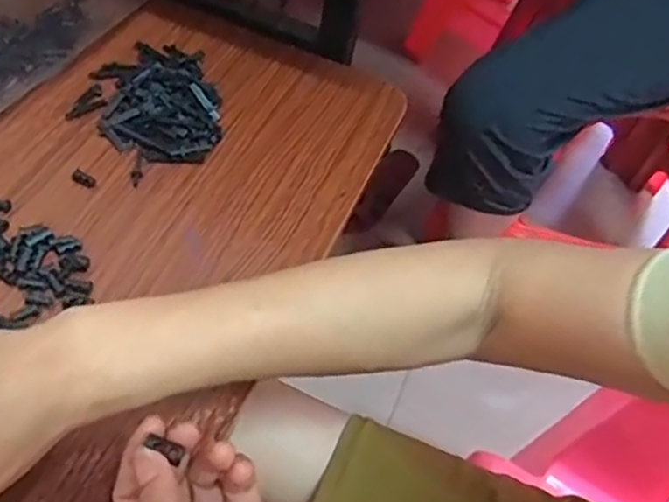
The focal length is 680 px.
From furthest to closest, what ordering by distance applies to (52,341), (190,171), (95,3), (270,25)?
(270,25) → (95,3) → (190,171) → (52,341)

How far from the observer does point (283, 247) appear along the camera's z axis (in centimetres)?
45.9

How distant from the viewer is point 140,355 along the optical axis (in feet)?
0.976

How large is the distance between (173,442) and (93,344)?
61 mm

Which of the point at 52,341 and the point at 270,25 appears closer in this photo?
the point at 52,341

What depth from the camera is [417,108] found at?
132.4cm

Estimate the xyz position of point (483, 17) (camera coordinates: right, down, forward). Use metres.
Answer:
(0.256, -0.415, 1.195)

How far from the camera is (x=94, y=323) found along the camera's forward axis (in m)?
0.297

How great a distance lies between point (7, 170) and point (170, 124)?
0.120 m

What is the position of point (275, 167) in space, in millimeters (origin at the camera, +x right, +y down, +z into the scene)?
(-46, -63, 497)

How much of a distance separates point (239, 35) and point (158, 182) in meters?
0.177

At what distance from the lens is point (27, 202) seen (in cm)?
43.8

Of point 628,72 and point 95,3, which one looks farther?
point 628,72

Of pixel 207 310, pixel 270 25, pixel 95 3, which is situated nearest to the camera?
pixel 207 310

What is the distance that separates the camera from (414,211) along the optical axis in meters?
1.109

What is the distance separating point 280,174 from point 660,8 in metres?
0.412

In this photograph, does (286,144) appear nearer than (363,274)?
No

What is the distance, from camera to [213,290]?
1.062 ft

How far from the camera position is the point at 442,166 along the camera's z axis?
0.733 metres

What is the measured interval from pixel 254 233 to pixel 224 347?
16.1cm

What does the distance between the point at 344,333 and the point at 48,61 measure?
0.342 m

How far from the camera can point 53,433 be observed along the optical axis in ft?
0.922

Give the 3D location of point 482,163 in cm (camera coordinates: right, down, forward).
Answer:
(14.4, -9.0, 68.9)
